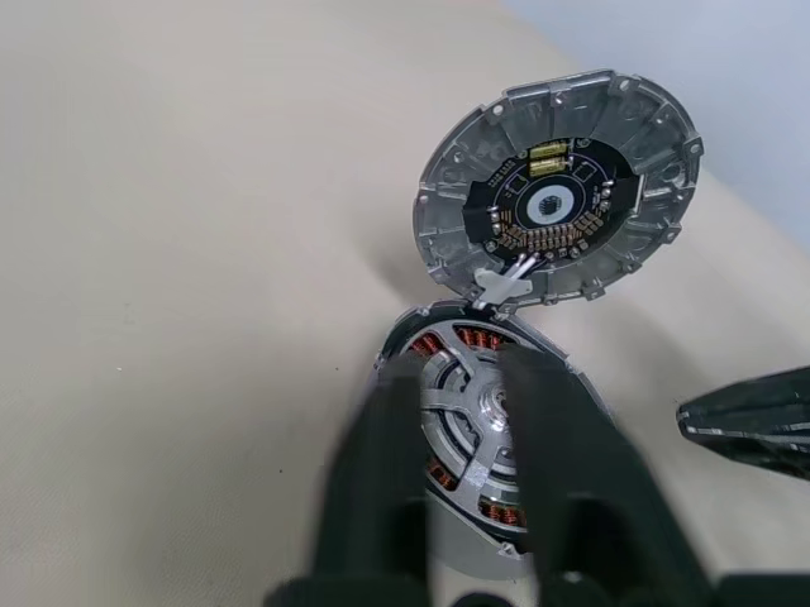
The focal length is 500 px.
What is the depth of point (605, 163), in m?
0.151
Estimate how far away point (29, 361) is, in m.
0.122
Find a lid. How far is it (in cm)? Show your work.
Location: (561, 183)
Edge pixels: (414, 220), (697, 164)
Span in the image = sqrt((697 - 414)^2 + (220 - 164)^2) = 288 px
True span ≈ 8.7 cm
Distance = focal length * true span / span in the image = 500 * 8.7 / 288 = 15.1 cm
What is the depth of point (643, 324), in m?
0.278
